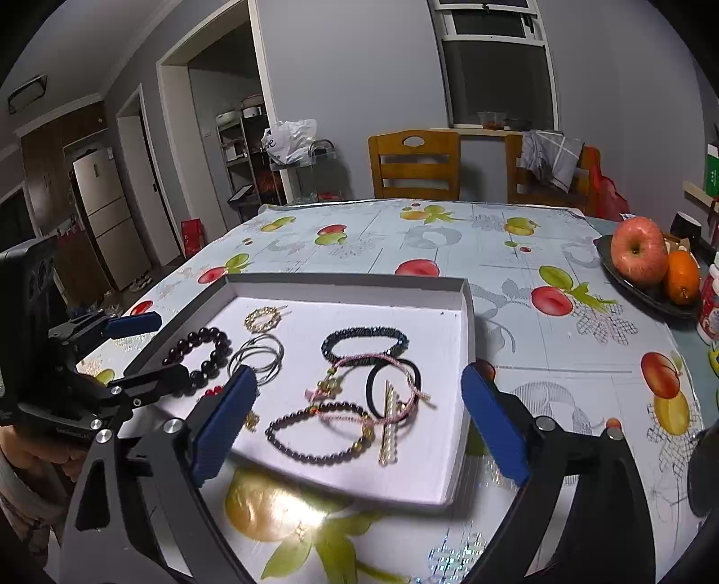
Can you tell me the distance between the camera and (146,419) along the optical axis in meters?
0.188

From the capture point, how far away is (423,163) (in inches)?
43.70

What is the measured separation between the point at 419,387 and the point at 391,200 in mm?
491

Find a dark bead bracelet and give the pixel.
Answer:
(314,431)

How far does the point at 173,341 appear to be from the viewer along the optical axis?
0.258m

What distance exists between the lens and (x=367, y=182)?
4.397 ft

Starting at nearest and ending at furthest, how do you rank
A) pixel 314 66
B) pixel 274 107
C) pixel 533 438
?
pixel 533 438
pixel 314 66
pixel 274 107

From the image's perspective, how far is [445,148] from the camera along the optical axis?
0.972 meters

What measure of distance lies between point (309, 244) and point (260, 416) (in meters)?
0.326

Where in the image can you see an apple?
(638,255)

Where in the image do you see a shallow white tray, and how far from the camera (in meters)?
(341, 282), 0.282 meters

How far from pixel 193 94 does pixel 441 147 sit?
2.269 meters

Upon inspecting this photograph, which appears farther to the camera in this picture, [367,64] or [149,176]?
[149,176]

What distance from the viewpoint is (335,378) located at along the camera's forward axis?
8.39 inches

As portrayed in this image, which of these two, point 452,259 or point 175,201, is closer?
point 452,259

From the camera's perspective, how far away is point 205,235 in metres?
2.225

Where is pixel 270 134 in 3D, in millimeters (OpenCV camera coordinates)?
(-402, -751, 1099)

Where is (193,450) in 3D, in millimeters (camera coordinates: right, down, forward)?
(-47, 45, 61)

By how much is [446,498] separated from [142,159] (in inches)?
145.98

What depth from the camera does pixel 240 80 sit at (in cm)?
202.1
